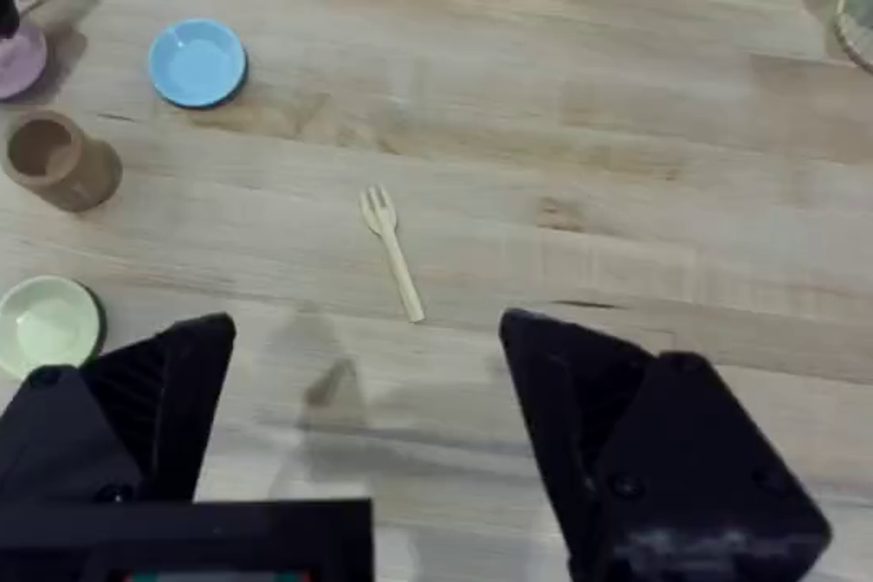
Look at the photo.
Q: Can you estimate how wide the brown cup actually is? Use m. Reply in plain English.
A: Around 0.055 m, I'd say.
